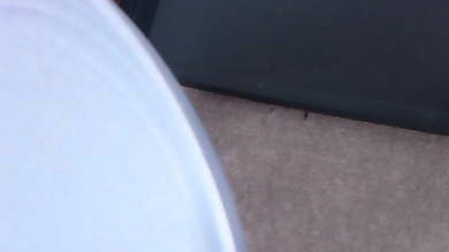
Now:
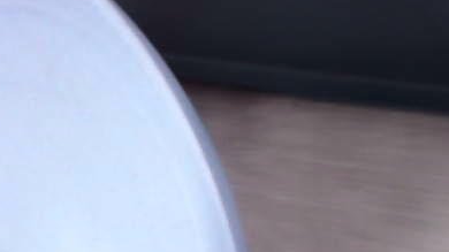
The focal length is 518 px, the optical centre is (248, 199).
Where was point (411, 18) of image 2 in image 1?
[389, 59]
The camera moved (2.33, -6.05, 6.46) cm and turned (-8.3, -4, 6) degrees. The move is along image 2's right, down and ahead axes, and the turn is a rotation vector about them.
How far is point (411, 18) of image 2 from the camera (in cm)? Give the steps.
Match in image 1: (389, 59)
Lens distortion: small
Corrected for the turn = (389, 59) rotated by (8.3, 4, -6) degrees = (417, -47)
Parallax in y = -47 - 18 = -65 px
Pixels from centre = -47 - 199 = -246 px
Depth = (focal length × move down - pixels from centre × move ahead) / parallax = (518 × (-6.05) - (-246) × 6.46) / (-65) = (-3133.9 - (-1589.16)) / (-65) = -1544.74 / (-65) = 23.8 cm
